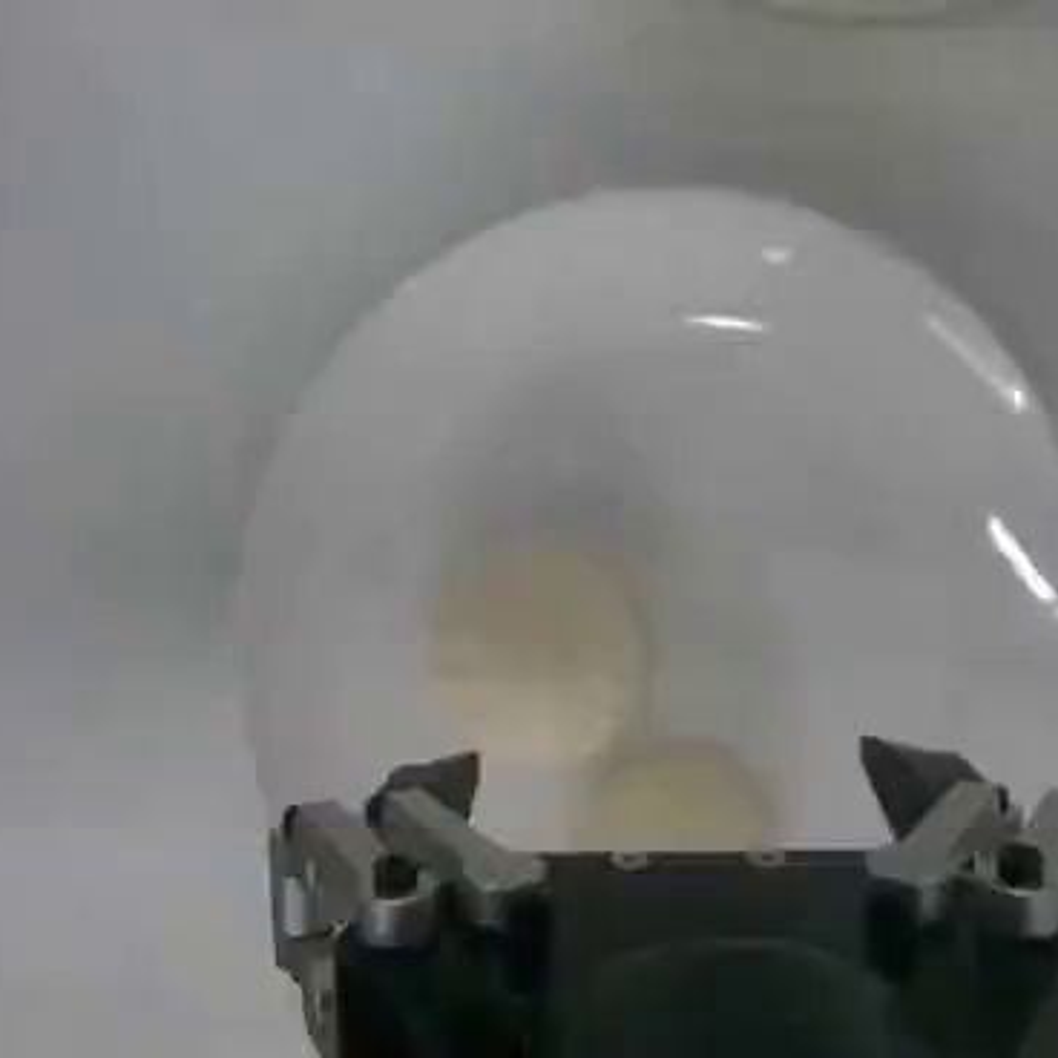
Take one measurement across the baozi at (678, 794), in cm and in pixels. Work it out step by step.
True size ≈ 6.6 cm
Edge pixels: (590, 794), (763, 794)
Size in pixels = 763 − 590 = 173 px
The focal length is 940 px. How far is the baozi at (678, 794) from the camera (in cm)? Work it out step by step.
Depth = focal length × true size / size in pixels = 940 × 6.6 / 173 = 35.9 cm
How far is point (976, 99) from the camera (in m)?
0.361
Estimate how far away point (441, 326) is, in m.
0.319
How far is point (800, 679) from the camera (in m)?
0.359
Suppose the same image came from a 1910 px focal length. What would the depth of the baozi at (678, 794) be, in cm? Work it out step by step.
Depth = focal length × true size / size in pixels = 1910 × 6.6 / 173 = 72.9 cm
